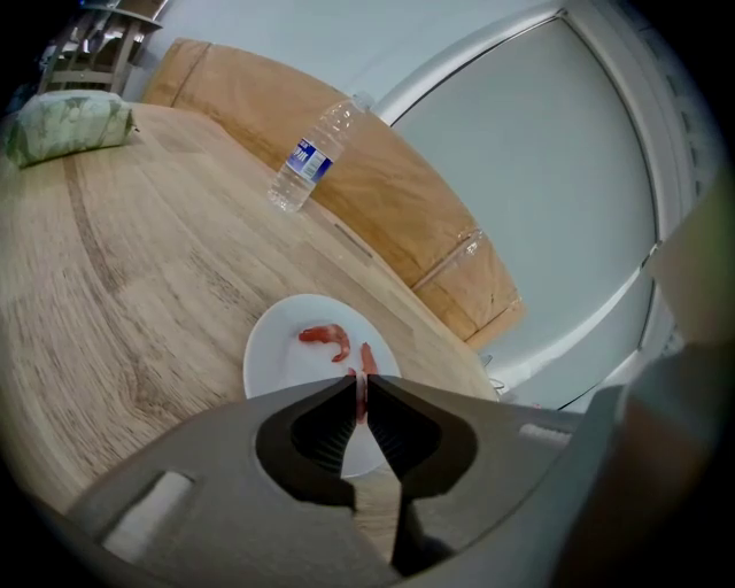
Tell me if the shrimp at x=365, y=358 is nearer to the camera than 3 in. Answer: no
In this picture, how far from the camera is the plate at x=272, y=358? Answer: 4.1 in
Depth estimate for the point at x=237, y=269, please. Answer: 5.2 in
What's the camera's distance to the point at x=473, y=253? Answer: 18.3 in
Guess how far the point at x=314, y=261 is from the lens. Answer: 9.1 in
In this picture, how far from the camera is the point at x=265, y=203? Answer: 9.3 in
Report the point-to-point distance between the point at x=260, y=281 and the plate at x=272, y=358. Answer: 3.0 in
